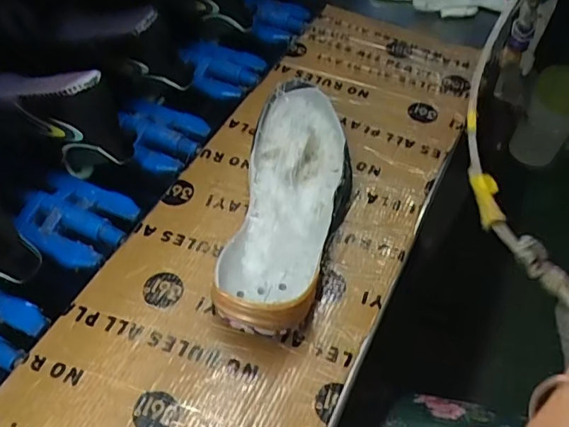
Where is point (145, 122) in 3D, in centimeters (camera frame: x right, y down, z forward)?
(-16.5, -10.8, 62.8)

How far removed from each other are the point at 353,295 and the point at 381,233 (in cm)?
7.3

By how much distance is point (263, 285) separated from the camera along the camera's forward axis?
0.432m

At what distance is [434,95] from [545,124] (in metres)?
0.185

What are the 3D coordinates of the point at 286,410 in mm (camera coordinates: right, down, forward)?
(2, 147, 395)

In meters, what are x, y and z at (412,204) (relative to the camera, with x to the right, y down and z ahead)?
(0.125, -0.009, 0.518)

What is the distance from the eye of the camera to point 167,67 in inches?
23.99

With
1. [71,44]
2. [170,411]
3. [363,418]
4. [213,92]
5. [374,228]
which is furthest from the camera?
[213,92]

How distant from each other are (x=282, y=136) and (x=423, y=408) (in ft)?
0.993

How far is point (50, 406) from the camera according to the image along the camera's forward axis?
389 millimetres

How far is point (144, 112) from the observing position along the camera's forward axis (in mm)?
647

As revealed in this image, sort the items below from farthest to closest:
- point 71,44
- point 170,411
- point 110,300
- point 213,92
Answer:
point 213,92
point 71,44
point 110,300
point 170,411

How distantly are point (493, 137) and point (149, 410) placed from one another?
61.2cm

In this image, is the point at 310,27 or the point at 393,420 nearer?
the point at 393,420

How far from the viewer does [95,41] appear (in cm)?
59.5

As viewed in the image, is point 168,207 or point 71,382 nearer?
point 71,382

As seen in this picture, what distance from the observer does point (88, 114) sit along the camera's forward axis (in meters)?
0.522

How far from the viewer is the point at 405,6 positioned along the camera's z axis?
0.756 metres

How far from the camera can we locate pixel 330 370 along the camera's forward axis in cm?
41.6

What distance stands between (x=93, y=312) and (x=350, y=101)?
1.188ft

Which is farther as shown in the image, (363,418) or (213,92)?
(213,92)

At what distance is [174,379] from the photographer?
0.406m

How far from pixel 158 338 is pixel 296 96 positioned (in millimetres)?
265
